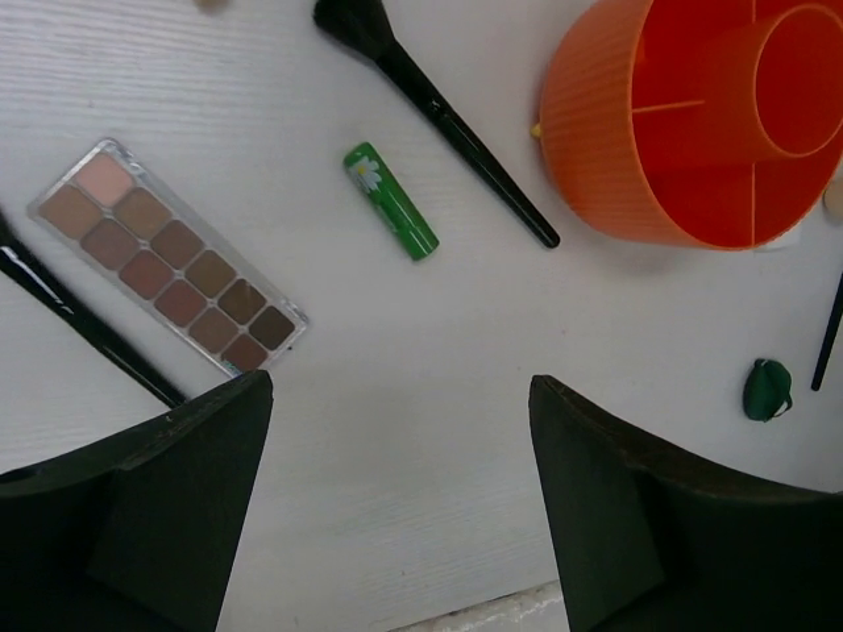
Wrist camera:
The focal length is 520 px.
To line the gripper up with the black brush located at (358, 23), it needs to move twenty-four millimetres left.
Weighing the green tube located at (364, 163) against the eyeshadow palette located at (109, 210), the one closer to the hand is the green tube.
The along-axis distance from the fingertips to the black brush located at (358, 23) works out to one hundred ninety-two millimetres.
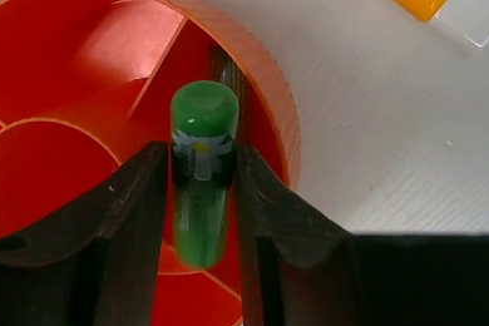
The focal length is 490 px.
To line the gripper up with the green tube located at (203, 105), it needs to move two millimetres right.
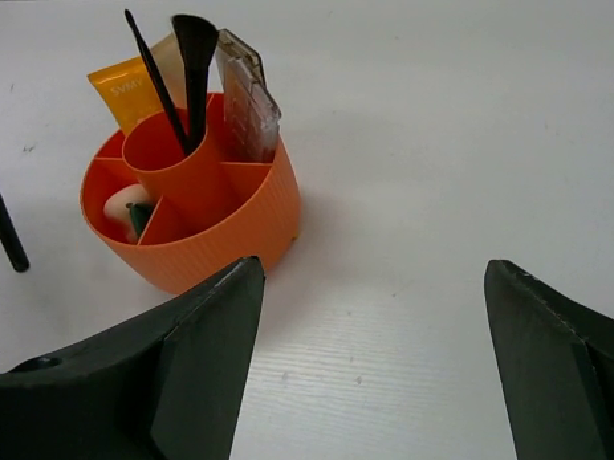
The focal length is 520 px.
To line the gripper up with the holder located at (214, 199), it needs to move one hundred fourteen millimetres left.
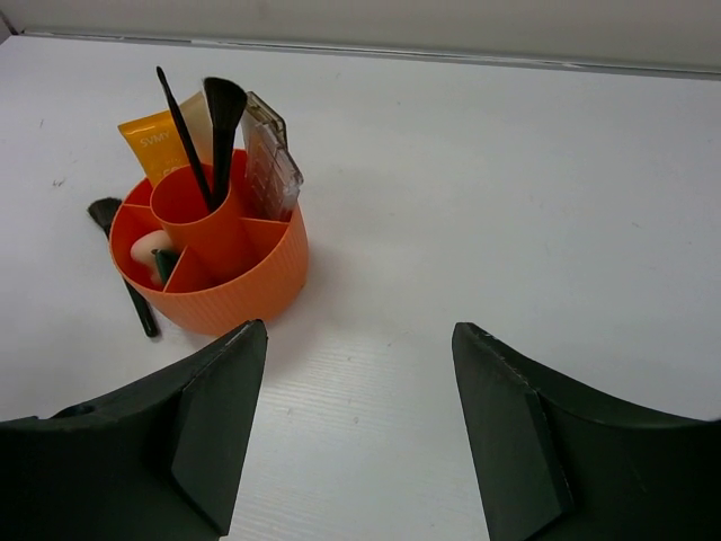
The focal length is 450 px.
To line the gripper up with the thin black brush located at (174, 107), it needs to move one hundred thirty-four millimetres left.
